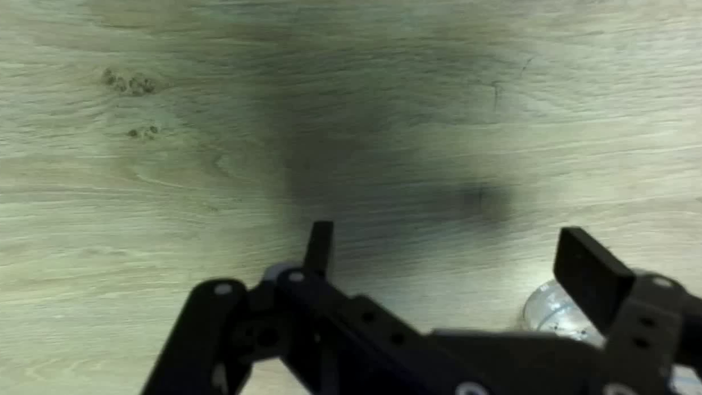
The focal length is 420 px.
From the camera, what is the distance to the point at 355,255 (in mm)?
276

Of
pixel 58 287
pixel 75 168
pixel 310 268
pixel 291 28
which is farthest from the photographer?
pixel 58 287

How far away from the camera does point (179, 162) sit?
0.240m

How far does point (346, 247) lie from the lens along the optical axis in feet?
0.893

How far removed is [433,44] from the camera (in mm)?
208

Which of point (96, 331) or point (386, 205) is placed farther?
point (96, 331)

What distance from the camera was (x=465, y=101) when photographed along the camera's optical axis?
22.3 cm

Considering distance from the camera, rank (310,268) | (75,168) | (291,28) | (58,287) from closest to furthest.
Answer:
1. (310,268)
2. (291,28)
3. (75,168)
4. (58,287)

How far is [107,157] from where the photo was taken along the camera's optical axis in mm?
238

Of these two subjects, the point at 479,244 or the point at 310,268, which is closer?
the point at 310,268

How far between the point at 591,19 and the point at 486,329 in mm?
218

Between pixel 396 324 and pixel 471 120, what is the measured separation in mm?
166

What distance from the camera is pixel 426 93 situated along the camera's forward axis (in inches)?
8.69

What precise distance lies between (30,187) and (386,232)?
0.213 m

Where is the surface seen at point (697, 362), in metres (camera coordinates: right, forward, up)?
(0.095, 0.112, -0.045)

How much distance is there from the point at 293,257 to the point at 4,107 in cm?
17.7

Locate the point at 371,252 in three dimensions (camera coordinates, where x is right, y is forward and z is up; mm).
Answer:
(14, 275, -37)

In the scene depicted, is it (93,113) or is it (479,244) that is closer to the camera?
(93,113)

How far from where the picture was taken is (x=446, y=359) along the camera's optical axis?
0.076 metres

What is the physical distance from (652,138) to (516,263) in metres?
0.109

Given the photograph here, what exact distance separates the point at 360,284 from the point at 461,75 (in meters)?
0.152

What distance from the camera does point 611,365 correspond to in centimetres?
7.5

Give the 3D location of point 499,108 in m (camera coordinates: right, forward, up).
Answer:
(0.081, 0.225, 0.049)
